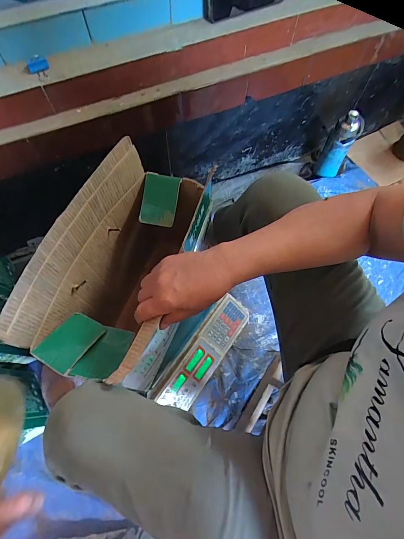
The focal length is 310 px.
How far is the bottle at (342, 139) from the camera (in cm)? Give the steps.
Opposite edges: (357, 110), (317, 177)
Actual span: about 22.7 cm
Span in pixels = sqrt((357 - 317)^2 + (177 - 110)^2) = 78 px
Depth = focal length * actual span / span in pixels = 310 * 22.7 / 78 = 90.2 cm
